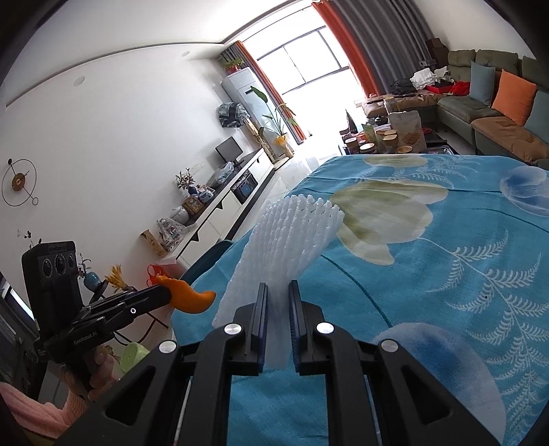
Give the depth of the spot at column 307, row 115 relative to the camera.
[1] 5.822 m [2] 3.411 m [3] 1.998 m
[2]
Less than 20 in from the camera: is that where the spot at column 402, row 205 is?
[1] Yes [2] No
[1]
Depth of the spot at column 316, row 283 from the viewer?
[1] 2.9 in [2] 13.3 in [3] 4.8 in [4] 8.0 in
[4]
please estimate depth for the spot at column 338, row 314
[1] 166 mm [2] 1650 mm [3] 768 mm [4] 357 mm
[1]
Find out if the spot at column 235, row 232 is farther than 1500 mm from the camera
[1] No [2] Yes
[2]
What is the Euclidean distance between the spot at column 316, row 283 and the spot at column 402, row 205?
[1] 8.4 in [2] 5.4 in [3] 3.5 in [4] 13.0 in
[2]
